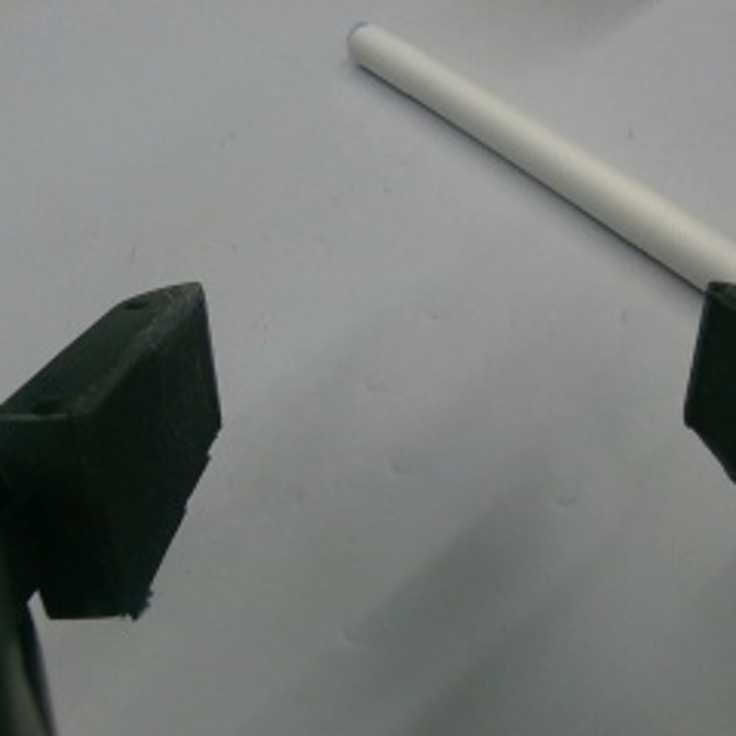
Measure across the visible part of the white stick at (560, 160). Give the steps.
True size: about 1.2 cm
Opposite edges: (545, 183), (572, 142)
Apparent size = sqrt((572 - 545)^2 + (183 - 142)^2) = 49 px
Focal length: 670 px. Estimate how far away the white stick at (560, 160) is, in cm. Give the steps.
Distance = focal length * true size / apparent size = 670 * 1.2 / 49 = 16.4 cm
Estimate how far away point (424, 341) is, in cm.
16.1
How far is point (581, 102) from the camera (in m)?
0.192
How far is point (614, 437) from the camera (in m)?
0.144
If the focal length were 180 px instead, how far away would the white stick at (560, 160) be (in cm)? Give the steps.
Distance = focal length * true size / apparent size = 180 * 1.2 / 49 = 4.4 cm
